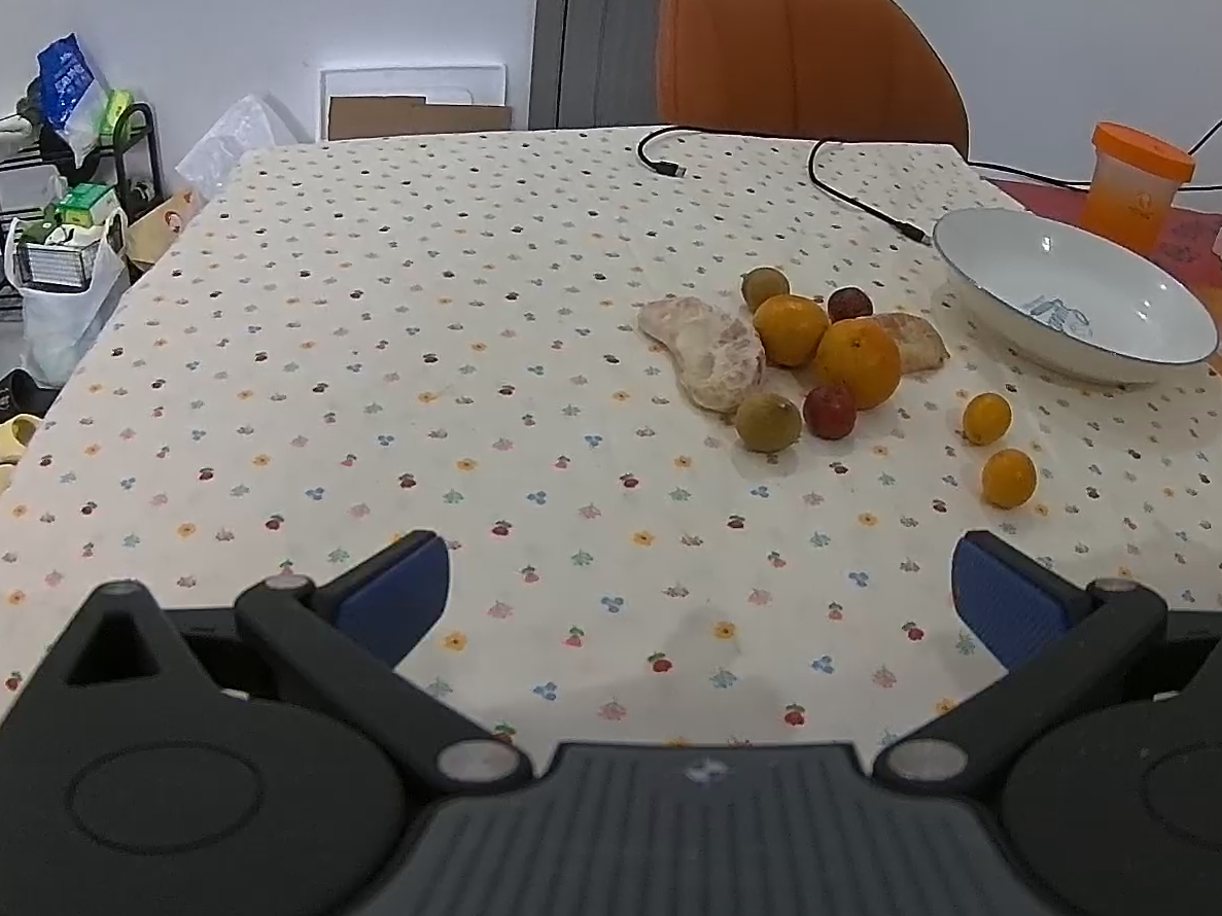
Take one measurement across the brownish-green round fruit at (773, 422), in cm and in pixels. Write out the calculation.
Actual span ~ 2.7 cm
Endpoints: (735, 422), (801, 422)
Apparent span = 801 - 735 = 66 px
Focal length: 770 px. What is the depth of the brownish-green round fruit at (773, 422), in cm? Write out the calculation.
Distance from the camera = focal length * actual span / apparent span = 770 * 2.7 / 66 = 31.5 cm
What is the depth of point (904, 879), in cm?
4.5
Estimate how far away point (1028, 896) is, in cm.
4.1
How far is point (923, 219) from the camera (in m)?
0.587
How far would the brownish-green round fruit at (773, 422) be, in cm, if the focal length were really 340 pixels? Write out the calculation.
Distance from the camera = focal length * actual span / apparent span = 340 * 2.7 / 66 = 13.9 cm
